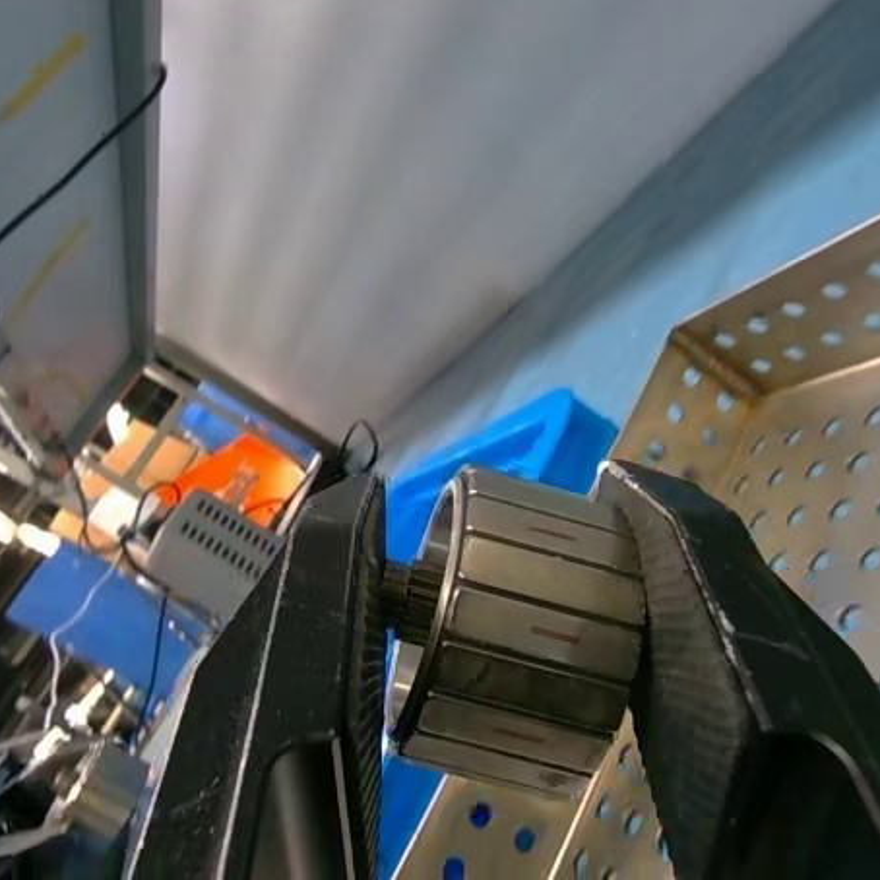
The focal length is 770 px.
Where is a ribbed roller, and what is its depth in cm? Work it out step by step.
Location: (520, 613)
Endpoints: (470, 776), (546, 488)
Span in the image = sqrt((546 - 470)**2 + (776 - 488)**2) = 298 px
True span ~ 3.5 cm
Depth = focal length * true span / span in the image = 770 * 3.5 / 298 = 9.0 cm
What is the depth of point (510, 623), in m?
0.083
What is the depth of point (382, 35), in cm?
56.4
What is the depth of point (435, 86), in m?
0.584
